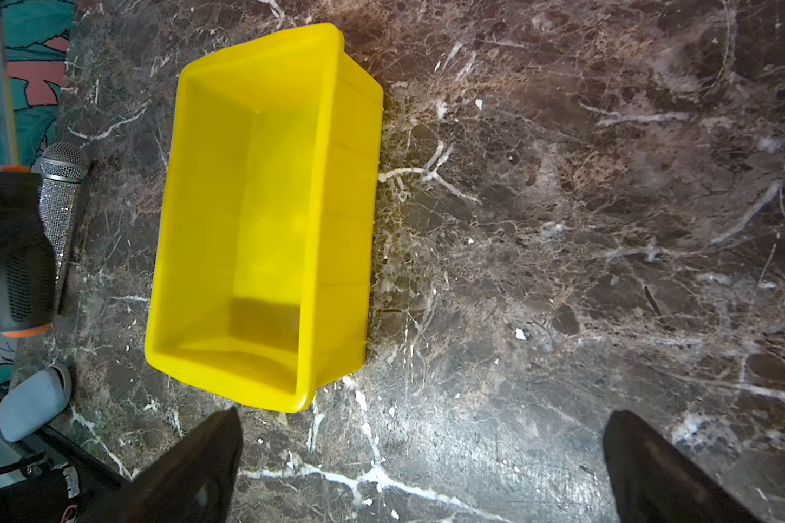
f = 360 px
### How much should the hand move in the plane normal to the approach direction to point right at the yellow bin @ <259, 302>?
left by 0.144 m, down by 0.126 m

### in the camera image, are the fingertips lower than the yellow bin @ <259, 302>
yes

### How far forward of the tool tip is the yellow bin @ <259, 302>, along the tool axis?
0.209 m

